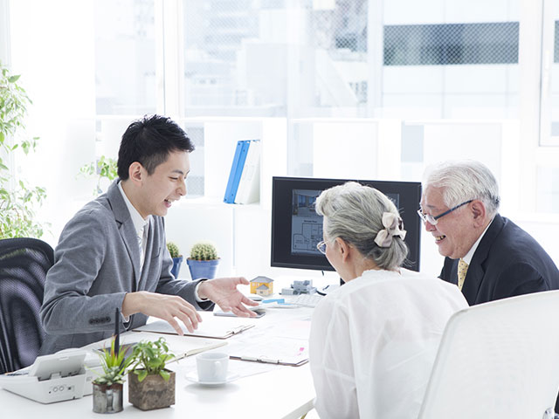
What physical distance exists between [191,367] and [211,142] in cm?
228

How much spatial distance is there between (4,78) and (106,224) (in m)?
1.88

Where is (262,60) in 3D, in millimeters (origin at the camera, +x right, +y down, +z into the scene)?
(-118, -1031, 5406)

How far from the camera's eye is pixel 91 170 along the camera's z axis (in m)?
4.39

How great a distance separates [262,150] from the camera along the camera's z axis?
3.84m

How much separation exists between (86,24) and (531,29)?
2501mm

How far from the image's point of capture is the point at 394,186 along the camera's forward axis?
2938 millimetres

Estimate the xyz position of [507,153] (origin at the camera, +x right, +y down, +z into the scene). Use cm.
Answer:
(106, -26, 364)

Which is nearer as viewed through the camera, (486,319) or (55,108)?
(486,319)

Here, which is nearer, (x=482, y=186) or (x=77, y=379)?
(x=77, y=379)

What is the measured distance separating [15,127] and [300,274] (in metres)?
1.60

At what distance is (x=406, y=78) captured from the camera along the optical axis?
16.7 ft

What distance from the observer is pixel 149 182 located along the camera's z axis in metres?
2.48

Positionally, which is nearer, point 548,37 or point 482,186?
point 482,186

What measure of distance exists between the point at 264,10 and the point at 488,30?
1.52m

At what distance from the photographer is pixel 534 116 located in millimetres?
3982

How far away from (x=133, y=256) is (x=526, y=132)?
7.83ft

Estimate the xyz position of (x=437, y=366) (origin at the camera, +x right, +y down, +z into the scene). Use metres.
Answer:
(0.28, 0.28, 1.41)

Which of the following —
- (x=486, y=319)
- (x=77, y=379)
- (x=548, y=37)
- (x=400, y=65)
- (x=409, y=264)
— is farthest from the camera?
(x=400, y=65)

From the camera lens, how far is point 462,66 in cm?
493

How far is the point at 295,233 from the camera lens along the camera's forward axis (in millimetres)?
3100

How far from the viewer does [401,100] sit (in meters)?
5.10

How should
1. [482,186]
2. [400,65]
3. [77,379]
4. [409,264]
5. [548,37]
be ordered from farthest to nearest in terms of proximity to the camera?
1. [400,65]
2. [548,37]
3. [409,264]
4. [482,186]
5. [77,379]
